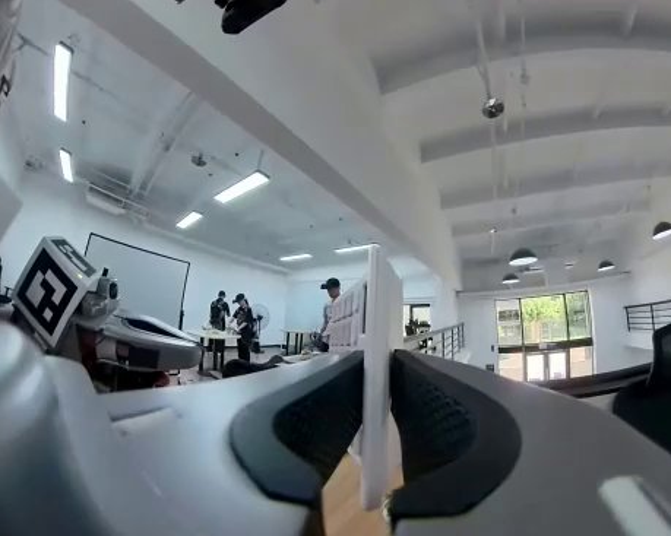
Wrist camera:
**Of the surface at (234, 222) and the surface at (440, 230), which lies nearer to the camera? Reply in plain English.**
The surface at (440, 230) is closer to the camera.

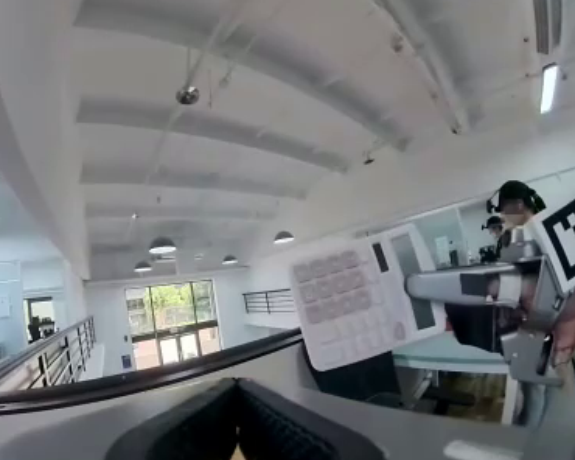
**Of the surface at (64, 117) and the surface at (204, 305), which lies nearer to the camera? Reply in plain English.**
The surface at (64, 117) is closer to the camera.

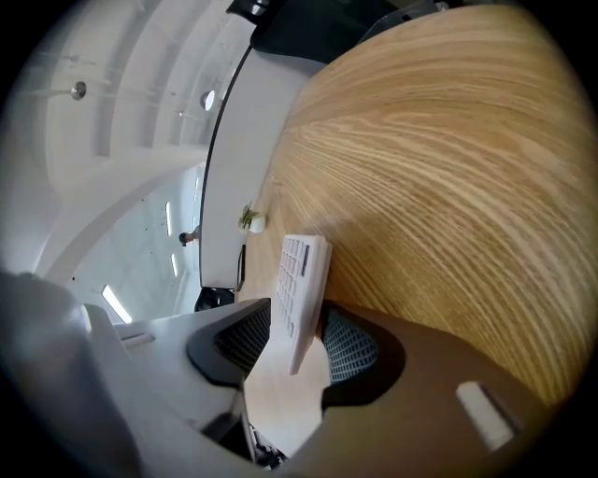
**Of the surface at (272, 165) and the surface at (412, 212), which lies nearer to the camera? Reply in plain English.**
The surface at (412, 212) is closer to the camera.

